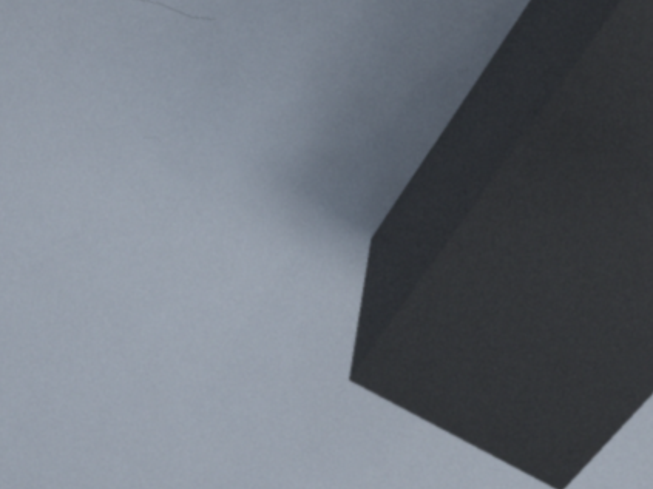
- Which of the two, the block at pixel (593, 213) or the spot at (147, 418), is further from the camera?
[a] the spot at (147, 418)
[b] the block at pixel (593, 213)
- a
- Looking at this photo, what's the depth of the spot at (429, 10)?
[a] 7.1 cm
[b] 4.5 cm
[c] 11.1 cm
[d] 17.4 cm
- d
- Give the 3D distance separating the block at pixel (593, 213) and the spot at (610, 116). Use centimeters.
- 1.6 cm.
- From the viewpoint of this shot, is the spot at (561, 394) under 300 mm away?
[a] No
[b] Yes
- b
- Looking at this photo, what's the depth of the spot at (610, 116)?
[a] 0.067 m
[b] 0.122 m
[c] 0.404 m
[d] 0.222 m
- b
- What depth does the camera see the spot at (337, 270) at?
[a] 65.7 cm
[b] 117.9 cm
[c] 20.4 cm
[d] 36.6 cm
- c
